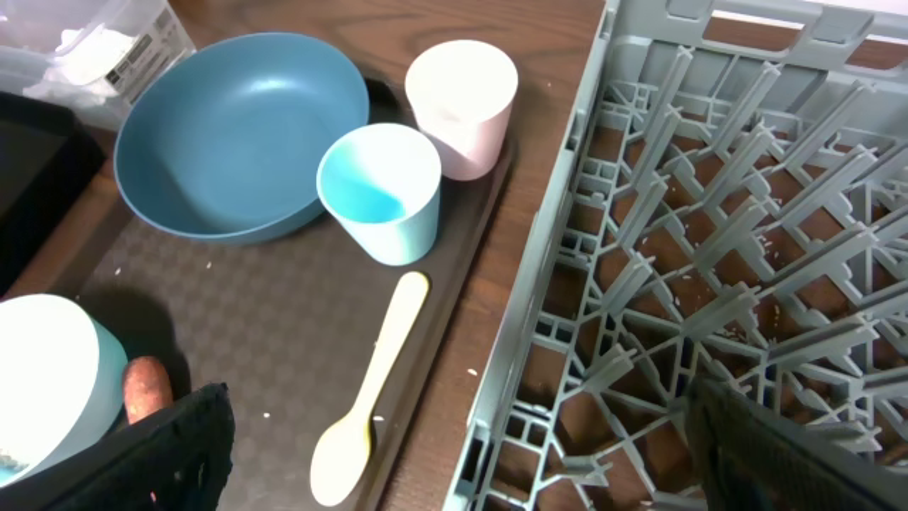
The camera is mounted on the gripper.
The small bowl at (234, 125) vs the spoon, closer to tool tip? Pretty sure it's the spoon.
